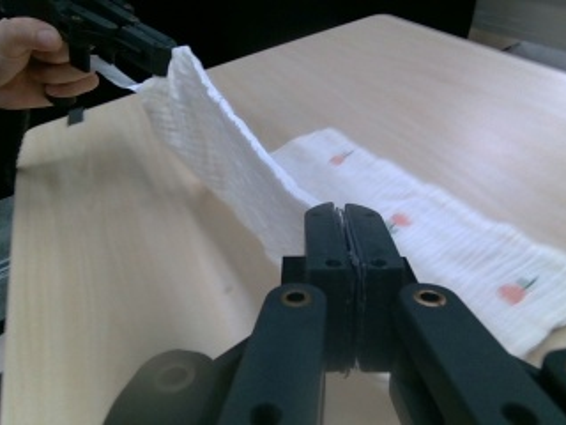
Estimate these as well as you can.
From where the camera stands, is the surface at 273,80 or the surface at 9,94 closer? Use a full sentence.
Checking the surface at 273,80 against the surface at 9,94, the one with less depth is the surface at 9,94.
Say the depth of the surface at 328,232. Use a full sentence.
From the viewpoint of this photo, the surface at 328,232 is 9.1 centimeters away.
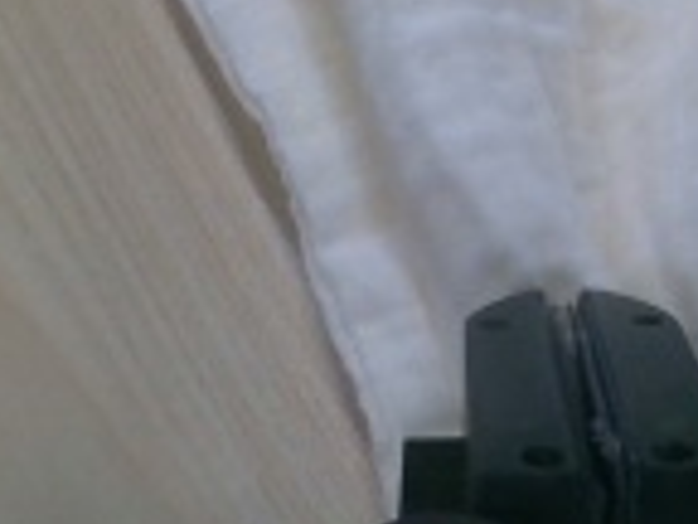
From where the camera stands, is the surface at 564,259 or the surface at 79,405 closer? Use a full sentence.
Checking the surface at 564,259 against the surface at 79,405, the one with less depth is the surface at 564,259.
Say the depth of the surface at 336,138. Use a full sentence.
From the viewpoint of this photo, the surface at 336,138 is 12.5 centimeters away.
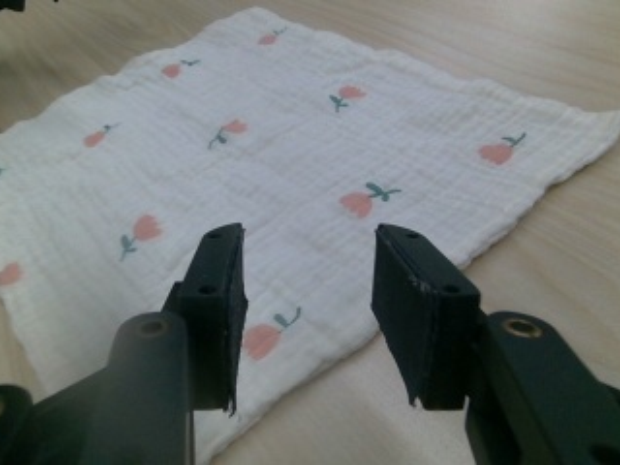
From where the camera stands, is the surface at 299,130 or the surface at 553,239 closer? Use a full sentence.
Checking the surface at 299,130 against the surface at 553,239, the one with less depth is the surface at 553,239.
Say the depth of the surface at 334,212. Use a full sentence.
From the viewpoint of this photo, the surface at 334,212 is 20.6 centimeters away.
